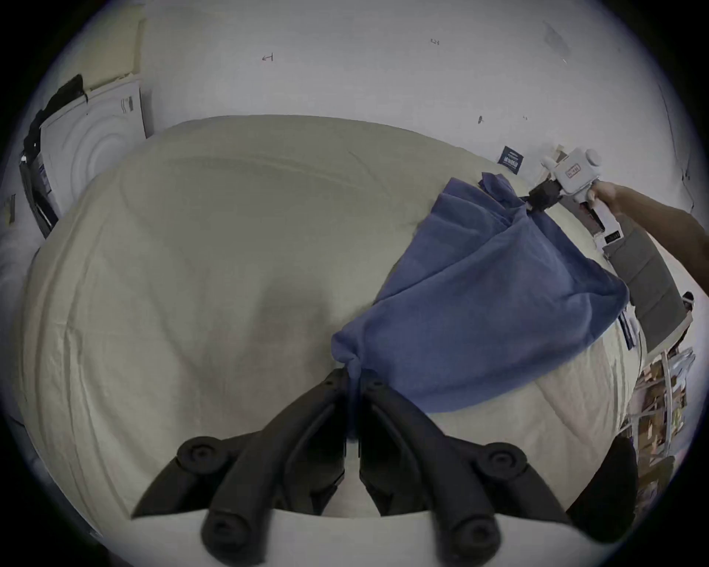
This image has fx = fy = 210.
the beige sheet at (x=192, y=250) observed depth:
5.9 in.
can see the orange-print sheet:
No.
